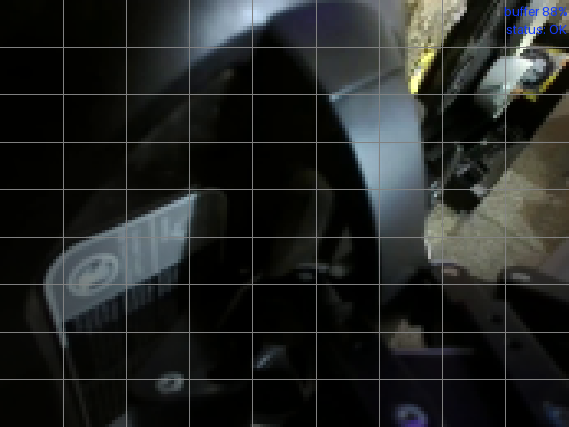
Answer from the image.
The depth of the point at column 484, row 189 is 135 cm.
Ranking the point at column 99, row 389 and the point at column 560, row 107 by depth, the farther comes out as the point at column 560, row 107.
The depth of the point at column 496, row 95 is 163 cm.
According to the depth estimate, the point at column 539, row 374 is 8 cm from the camera.
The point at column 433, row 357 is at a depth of 9 cm.
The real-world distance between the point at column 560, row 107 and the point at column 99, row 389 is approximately 285 cm.
